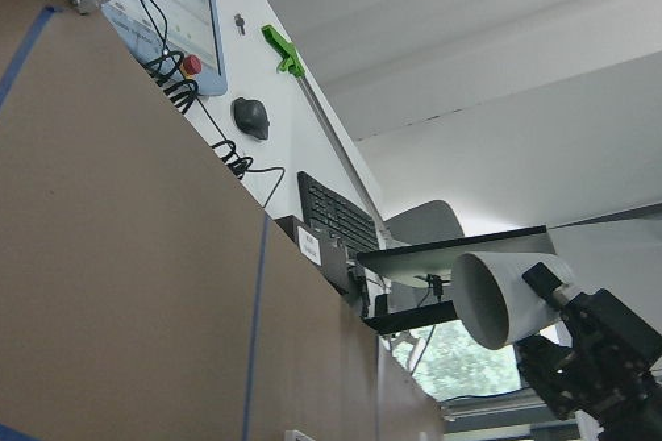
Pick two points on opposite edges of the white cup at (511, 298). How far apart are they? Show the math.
Physical size ≈ 7.9 cm
Edge pixels: (511, 253), (511, 342)
Size in the image = 342 - 253 = 89 px
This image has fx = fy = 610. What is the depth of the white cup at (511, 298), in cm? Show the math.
Depth = focal length · physical size / size in the image = 610 · 7.9 / 89 = 54.1 cm
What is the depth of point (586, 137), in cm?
244.5
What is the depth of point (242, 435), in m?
0.663
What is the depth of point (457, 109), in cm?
235.2
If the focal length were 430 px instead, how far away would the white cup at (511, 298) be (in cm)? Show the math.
Depth = focal length · physical size / size in the image = 430 · 7.9 / 89 = 38.2 cm
